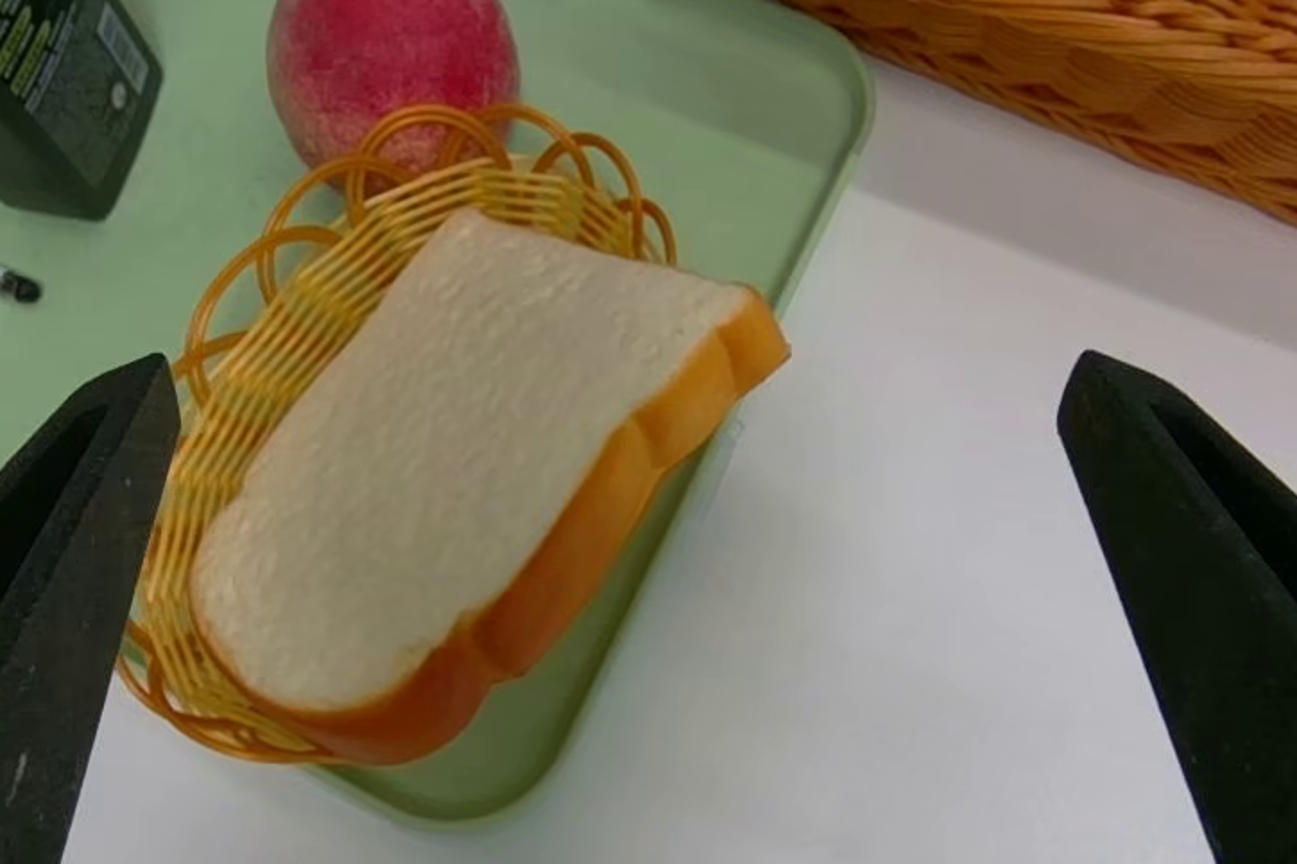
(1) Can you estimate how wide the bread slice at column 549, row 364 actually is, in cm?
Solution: 12.8 cm
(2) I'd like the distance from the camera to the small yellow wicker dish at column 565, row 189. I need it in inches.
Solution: 12.5 in
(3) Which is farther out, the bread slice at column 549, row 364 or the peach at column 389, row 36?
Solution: the peach
